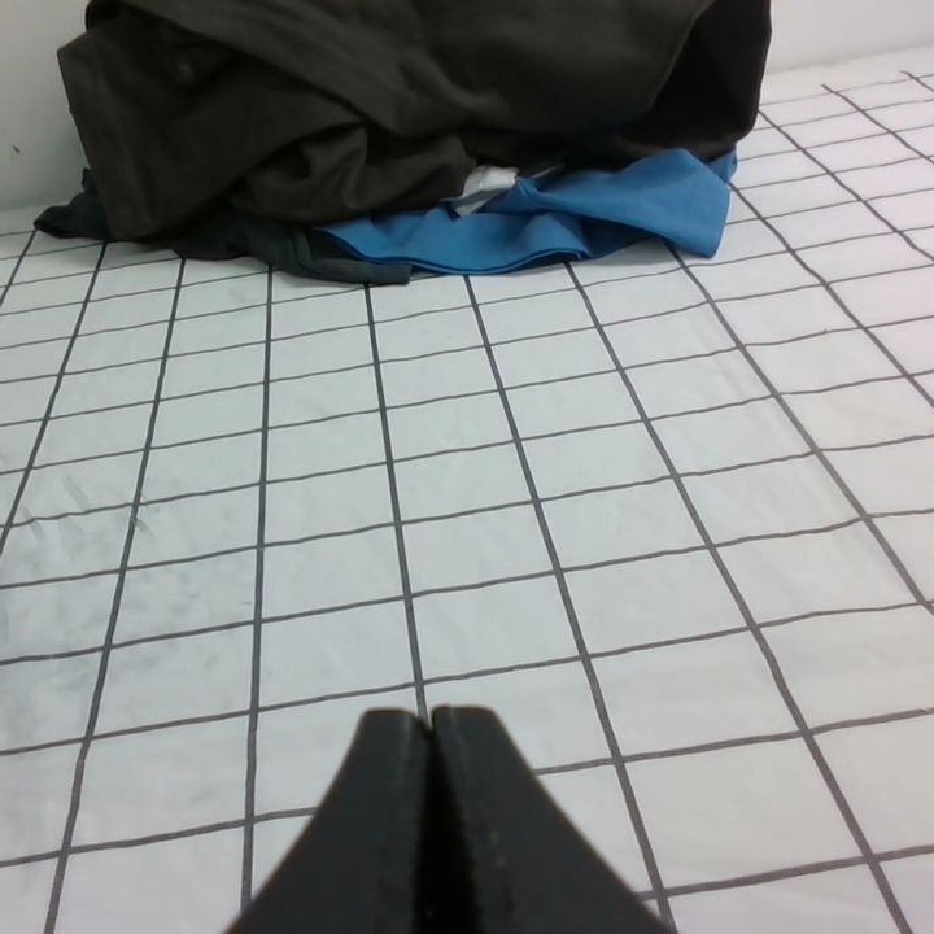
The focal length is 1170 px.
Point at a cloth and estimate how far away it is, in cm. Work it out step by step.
Pixel: (576, 215)
Opposite edges: (327, 233), (728, 199)
Apparent size = sqrt((728 - 327)^2 + (233 - 199)^2) = 402 px
Actual size: about 19.4 cm
Distance = focal length * actual size / apparent size = 1170 * 19.4 / 402 = 56.5 cm
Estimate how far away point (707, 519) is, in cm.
38.6
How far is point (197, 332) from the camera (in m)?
0.559
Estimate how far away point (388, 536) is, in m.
0.405
